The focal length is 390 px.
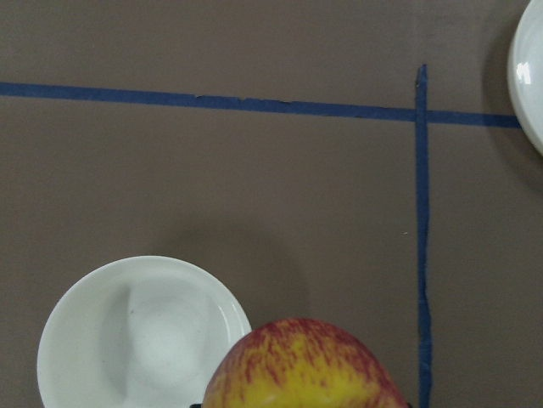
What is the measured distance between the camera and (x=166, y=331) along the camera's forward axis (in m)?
0.268

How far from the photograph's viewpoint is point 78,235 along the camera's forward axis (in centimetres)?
27.6

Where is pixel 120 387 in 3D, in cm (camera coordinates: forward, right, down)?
(26.2, -10.1, 12.0)

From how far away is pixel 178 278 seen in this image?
26.6 centimetres

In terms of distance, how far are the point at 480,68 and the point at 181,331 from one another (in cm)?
29.7

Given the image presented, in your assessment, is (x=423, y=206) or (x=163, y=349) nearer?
(x=163, y=349)

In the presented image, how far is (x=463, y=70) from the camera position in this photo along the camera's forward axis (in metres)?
0.304

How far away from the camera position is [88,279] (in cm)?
25.3

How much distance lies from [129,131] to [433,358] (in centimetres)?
27.2

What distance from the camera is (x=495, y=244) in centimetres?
29.3

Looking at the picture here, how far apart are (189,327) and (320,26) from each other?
24.1 cm

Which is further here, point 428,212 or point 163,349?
point 428,212

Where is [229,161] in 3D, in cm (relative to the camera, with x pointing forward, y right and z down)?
(28.7, -3.1, -3.2)

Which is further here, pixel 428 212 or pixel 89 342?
pixel 428 212

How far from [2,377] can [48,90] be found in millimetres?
201

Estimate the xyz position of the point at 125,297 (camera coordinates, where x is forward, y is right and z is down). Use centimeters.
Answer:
(26.4, -9.8, 6.1)

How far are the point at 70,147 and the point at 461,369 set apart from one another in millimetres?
322

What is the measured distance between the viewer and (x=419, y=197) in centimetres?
29.2

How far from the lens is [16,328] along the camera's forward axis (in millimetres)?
268

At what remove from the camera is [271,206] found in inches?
11.25

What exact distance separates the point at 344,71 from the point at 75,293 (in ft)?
0.802
